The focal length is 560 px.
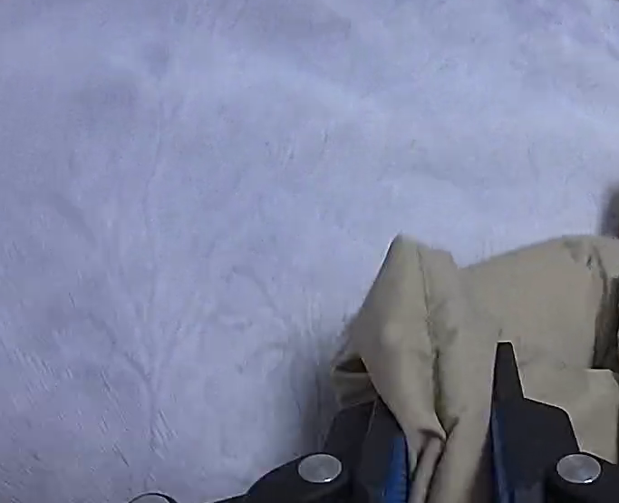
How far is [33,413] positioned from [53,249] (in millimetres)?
43

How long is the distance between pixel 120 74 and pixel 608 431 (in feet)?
0.635

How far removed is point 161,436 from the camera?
0.456 ft

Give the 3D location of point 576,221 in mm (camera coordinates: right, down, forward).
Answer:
(127, -14, 245)

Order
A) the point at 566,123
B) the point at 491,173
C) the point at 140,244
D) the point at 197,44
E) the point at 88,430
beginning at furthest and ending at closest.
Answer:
the point at 566,123, the point at 491,173, the point at 197,44, the point at 140,244, the point at 88,430

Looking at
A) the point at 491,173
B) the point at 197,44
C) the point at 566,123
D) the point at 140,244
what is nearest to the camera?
the point at 140,244

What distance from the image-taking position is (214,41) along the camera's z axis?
191 millimetres

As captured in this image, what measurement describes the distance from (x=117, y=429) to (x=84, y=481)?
0.056 ft

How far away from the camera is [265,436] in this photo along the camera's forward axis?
0.496 ft

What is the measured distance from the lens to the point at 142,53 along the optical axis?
175 millimetres

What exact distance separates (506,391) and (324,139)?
12.6 centimetres

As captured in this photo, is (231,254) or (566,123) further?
(566,123)

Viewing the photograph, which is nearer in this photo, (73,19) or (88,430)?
(88,430)

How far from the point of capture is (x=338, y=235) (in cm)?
18.6

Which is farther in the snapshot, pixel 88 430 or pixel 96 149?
pixel 96 149

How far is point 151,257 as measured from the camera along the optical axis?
0.506 feet

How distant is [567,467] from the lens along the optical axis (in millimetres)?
71

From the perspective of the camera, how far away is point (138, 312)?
0.147m

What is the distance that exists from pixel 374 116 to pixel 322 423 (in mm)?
119

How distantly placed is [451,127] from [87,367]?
6.88 inches

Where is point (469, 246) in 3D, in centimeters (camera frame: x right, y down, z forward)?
(6.1, -0.2, 21.0)

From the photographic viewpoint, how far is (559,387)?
159 mm

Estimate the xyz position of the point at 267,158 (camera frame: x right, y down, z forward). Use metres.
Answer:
(-0.014, -0.031, 0.185)
